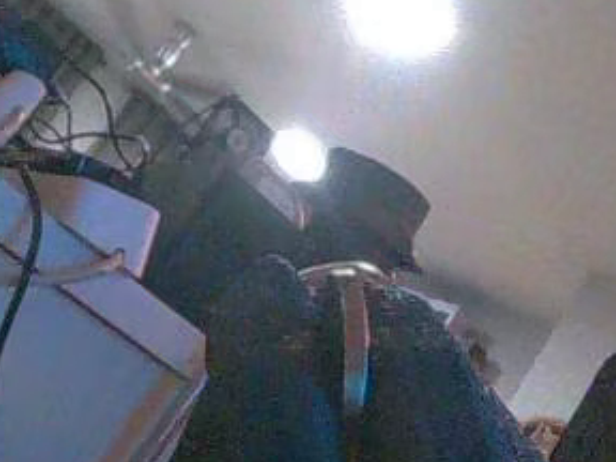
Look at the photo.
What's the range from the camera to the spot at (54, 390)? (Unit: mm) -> approximately 593 mm
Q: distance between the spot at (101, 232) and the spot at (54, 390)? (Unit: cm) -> approximately 12.2 cm
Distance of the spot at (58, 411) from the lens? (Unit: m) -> approximately 0.597 m
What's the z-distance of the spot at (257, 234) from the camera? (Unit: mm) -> approximately 779 mm
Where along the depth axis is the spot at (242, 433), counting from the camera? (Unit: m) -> approximately 0.068 m
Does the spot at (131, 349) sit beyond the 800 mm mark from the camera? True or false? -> false
